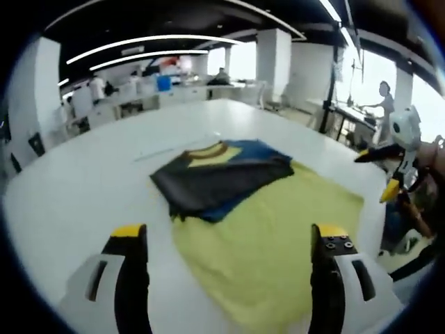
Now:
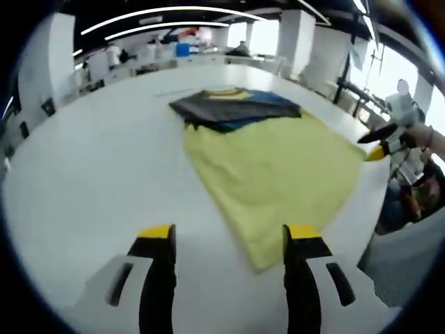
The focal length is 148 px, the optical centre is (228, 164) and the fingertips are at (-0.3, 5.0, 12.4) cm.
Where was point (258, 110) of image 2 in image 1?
[247, 180]
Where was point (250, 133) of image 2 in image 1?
[242, 216]
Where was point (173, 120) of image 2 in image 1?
[156, 197]
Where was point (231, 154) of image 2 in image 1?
[224, 252]
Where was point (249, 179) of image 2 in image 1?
[245, 281]
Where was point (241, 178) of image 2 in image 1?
[237, 280]
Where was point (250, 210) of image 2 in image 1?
[248, 310]
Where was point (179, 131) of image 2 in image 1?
[165, 216]
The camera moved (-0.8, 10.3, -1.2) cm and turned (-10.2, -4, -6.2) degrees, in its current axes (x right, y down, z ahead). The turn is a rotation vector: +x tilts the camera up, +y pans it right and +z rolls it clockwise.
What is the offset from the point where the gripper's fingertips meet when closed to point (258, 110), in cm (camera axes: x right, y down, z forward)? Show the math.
In image 1: (247, 180)
Lens distortion: small
Without the rotation = (247, 180) rotated by (10.2, 4, 6.2) degrees = (257, 156)
Shift in y = 156 - 110 = 46 px
Pixels from centre = 156 - 164 = -8 px
Depth = (focal length * move down - pixels from centre * move ahead) / shift = (148 * 10.3 - (-8) * (-1.2)) / 46 = (1524.4 - 9.6) / 46 = 1514.8 / 46 = 32.9 cm
Right of the camera: about 7.1 cm
Down from the camera: about -12.5 cm
Offset = (right, down, depth) - fingertips = (7.1, -12.5, 32.9) - (-0.3, 5.0, 12.4) = (7.4, -17.5, 20.5) cm
Between the fingers? no
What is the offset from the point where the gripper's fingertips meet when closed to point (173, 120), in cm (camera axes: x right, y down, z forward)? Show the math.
In image 1: (156, 197)
Lens distortion: too large to triangulate
Depth by eye: about 27.0 cm
Right of the camera: about -10.8 cm
Down from the camera: about -8.7 cm
Offset = (right, down, depth) - fingertips = (-10.8, -8.7, 27.0) - (-0.3, 5.0, 12.4) = (-10.5, -13.7, 14.6) cm
Between the fingers? no
